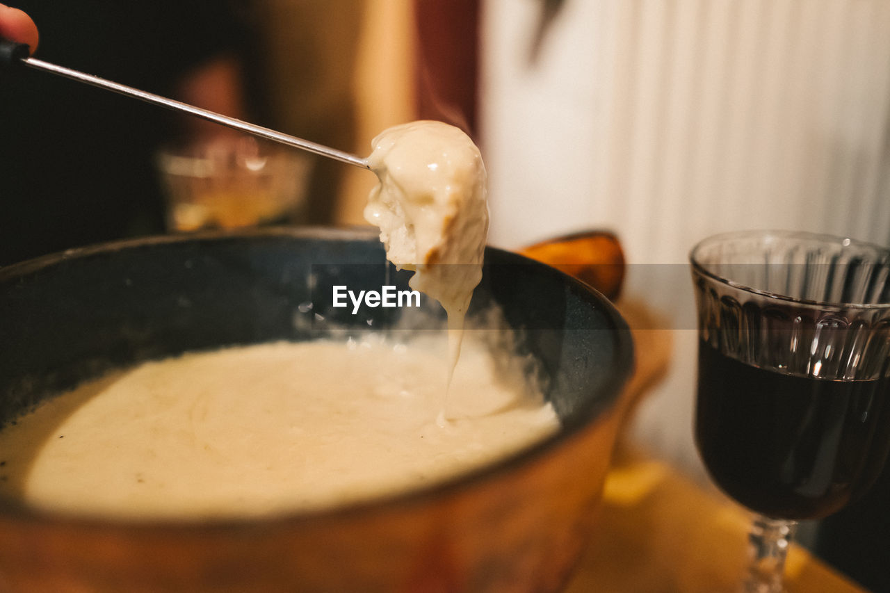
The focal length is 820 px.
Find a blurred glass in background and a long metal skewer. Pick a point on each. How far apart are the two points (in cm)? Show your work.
Blurred glass in background: pixel (232, 183), depth ≈ 48.2 cm
Long metal skewer: pixel (199, 113), depth ≈ 27.0 cm
Gap in the image plane ≈ 4.4 cm
Depth gap = 48.2 − 27.0 = 21.2 cm
Distance = √(gap in the image plane² + depth gap²) = √(4.4² + 21.2²) = 21.7 cm
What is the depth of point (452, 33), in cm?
52.4
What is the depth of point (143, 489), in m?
0.265
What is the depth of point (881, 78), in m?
0.370
